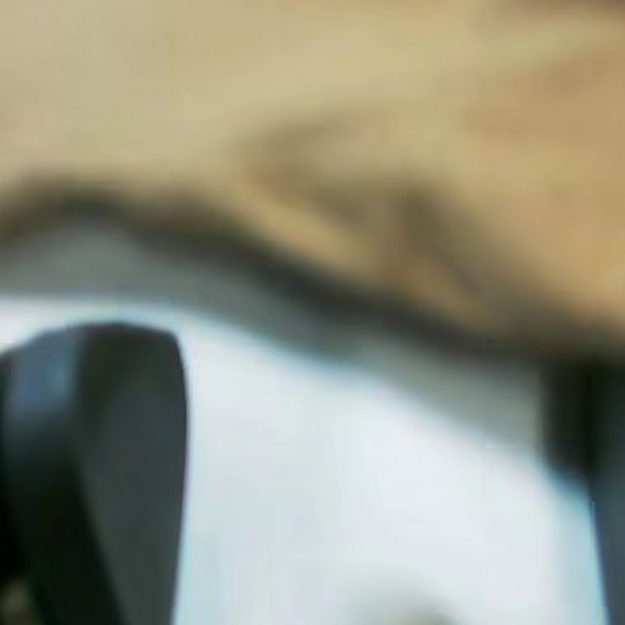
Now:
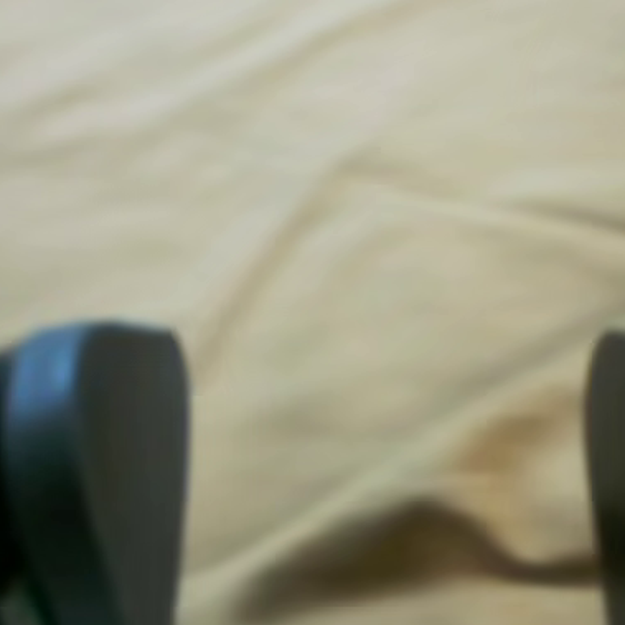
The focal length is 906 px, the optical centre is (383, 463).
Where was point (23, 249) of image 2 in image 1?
out of view
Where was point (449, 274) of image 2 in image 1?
out of view
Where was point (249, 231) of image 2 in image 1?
out of view
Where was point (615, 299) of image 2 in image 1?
out of view
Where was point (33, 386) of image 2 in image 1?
on the gripper
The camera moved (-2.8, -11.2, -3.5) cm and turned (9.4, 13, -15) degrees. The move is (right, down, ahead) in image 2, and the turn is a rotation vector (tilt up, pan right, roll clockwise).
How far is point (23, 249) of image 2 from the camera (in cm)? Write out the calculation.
Match in image 1: out of view, so can't triangulate
Depth ≈ 28.1 cm
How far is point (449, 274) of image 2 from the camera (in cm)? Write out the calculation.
Match in image 1: out of view, so can't triangulate
Depth ≈ 24.8 cm
